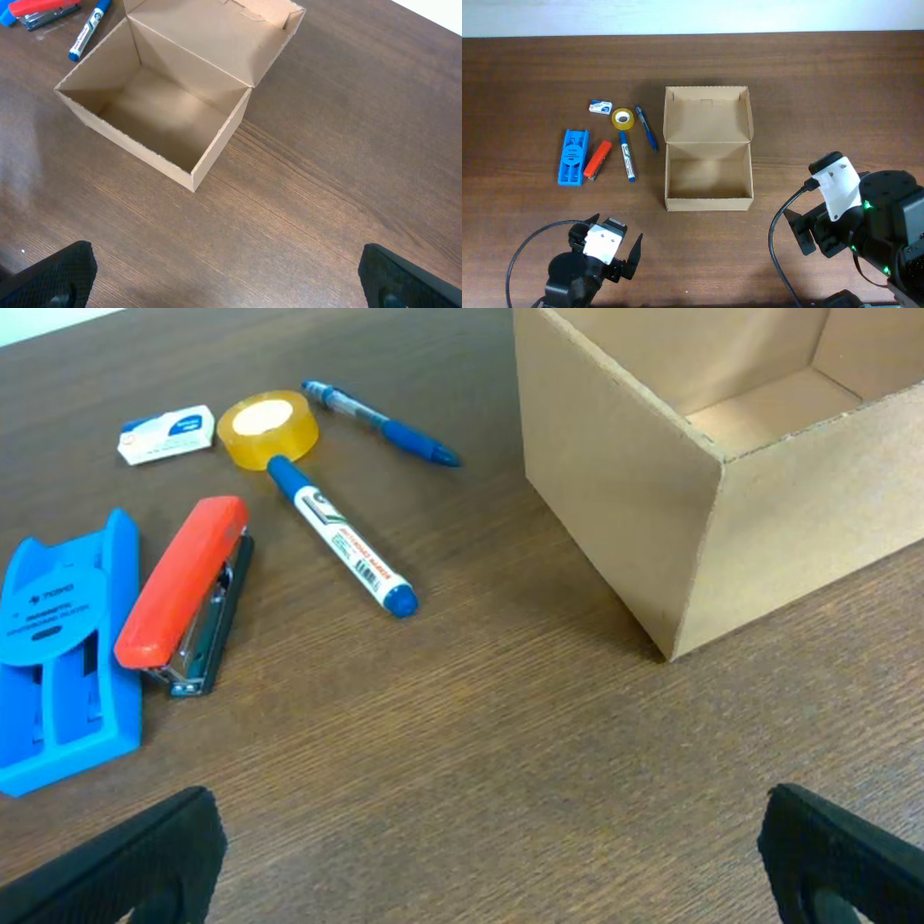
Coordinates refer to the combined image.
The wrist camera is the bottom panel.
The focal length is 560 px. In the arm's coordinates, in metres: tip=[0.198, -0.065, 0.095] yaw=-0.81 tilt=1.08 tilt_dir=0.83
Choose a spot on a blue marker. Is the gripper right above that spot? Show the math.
Blue marker: at (341, 536)
Going straight down, the gripper lands at: (530, 908)
Error right in the image ≈ -0.088 m
Error up in the image ≈ 0.160 m
Image right, in the arm's axes = (cos(yaw), sin(yaw)) = (cos(-0.81), sin(-0.81)) = (0.689, -0.724)
Image up, in the arm's axes = (-sin(yaw), cos(yaw)) = (0.724, 0.689)
Move = error right × image right + error up × image up = -0.088 × (0.689, -0.724) + 0.160 × (0.724, 0.689) = (0.055, 0.174) m
New position = tip + move = (0.198, -0.065) + (0.055, 0.174) = (0.253, 0.109) m
Distance to move = √(0.055² + 0.174²) = 0.182 m
Lined up (within 0.02 m)? 0.182 ≥ 0.02, so no
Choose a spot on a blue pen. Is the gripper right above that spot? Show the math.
Blue pen: at (380, 423)
Going straight down, the gripper lands at: (530, 908)
Error right in the image ≈ -0.083 m
Error up in the image ≈ 0.256 m
Image right, in the arm's axes = (cos(yaw), sin(yaw)) = (cos(-0.81), sin(-0.81)) = (0.689, -0.724)
Image up, in the arm's axes = (-sin(yaw), cos(yaw)) = (0.724, 0.689)
Move = error right × image right + error up × image up = -0.083 × (0.689, -0.724) + 0.256 × (0.724, 0.689) = (0.128, 0.236) m
New position = tip + move = (0.198, -0.065) + (0.128, 0.236) = (0.326, 0.171) m
Distance to move = √(0.128² + 0.236²) = 0.268 m
Lined up (within 0.02 m)? 0.268 ≥ 0.02, so no
